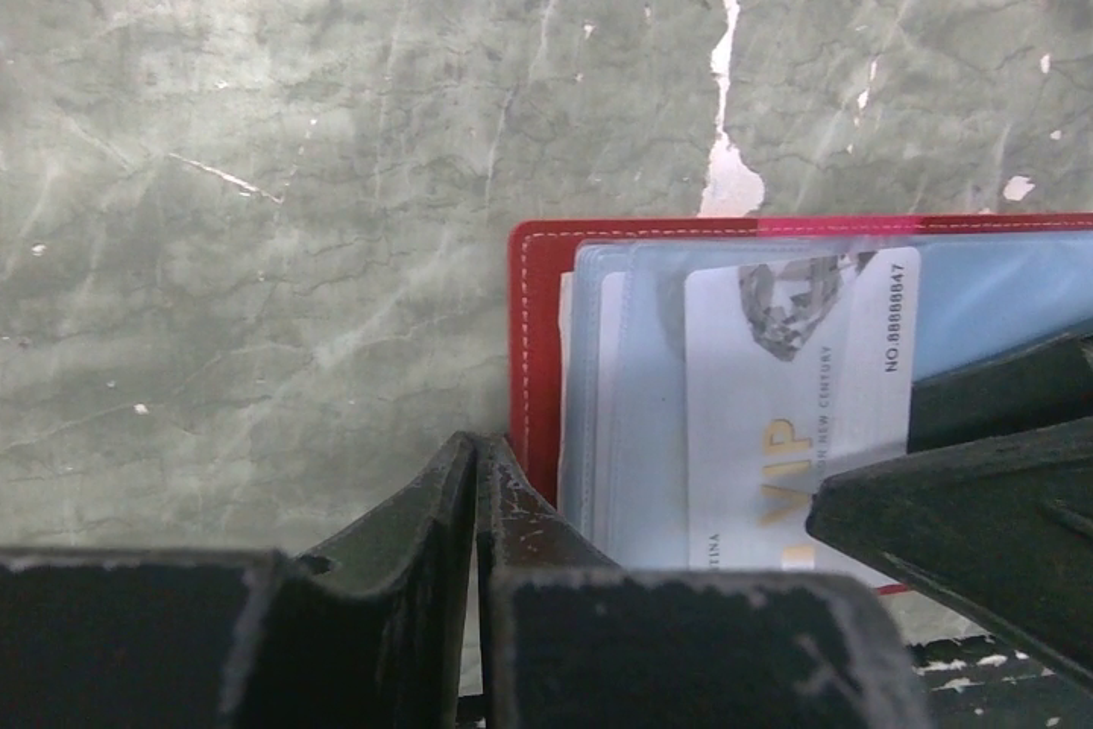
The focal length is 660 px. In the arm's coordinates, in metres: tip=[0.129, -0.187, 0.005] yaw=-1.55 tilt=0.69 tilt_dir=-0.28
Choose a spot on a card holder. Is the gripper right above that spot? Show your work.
Card holder: at (1011, 284)
Going straight down, the gripper lands at: (472, 440)
Error right in the image ≈ 0.124 m
Error up in the image ≈ 0.036 m
Image right, in the arm's axes = (cos(yaw), sin(yaw)) = (cos(-1.55), sin(-1.55)) = (0.021, -1.000)
Image up, in the arm's axes = (-sin(yaw), cos(yaw)) = (1.000, 0.021)
Move = error right × image right + error up × image up = 0.124 × (0.021, -1.000) + 0.036 × (1.000, 0.021) = (0.039, -0.123) m
Target = tip + move = (0.129, -0.187) + (0.039, -0.123) = (0.168, -0.310) m
Length of the move = √(0.039² + (-0.123)²) = 0.129 m
Lined up (within 0.02 m)? 0.129 ≥ 0.02, so no
